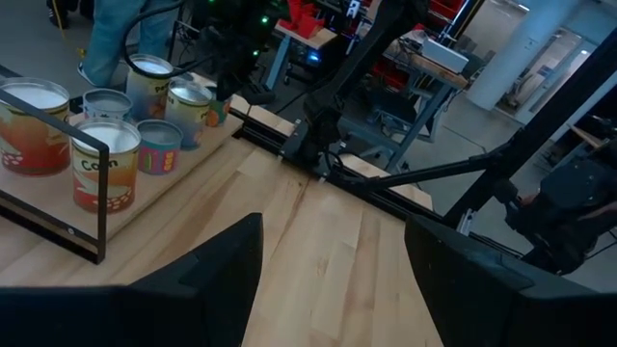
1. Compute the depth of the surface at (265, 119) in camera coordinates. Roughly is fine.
Close to 84cm.
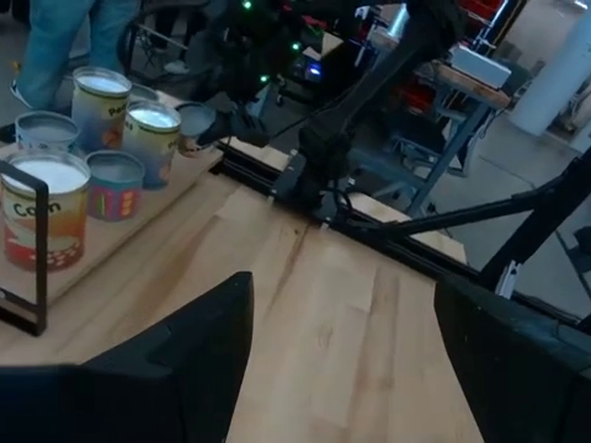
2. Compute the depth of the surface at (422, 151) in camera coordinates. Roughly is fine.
Close to 265cm.
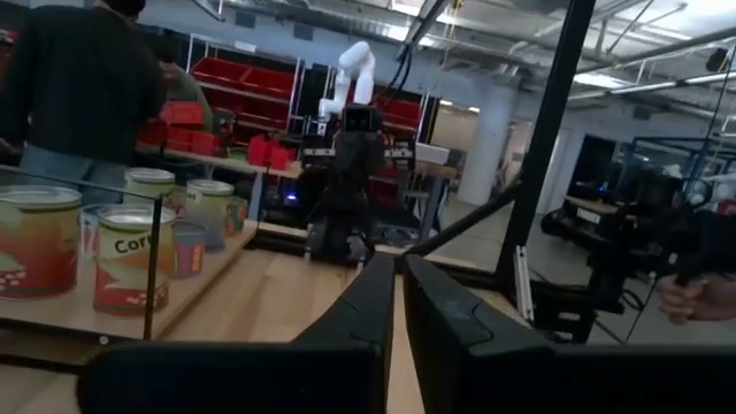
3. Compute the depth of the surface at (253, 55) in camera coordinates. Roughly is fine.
Close to 482cm.
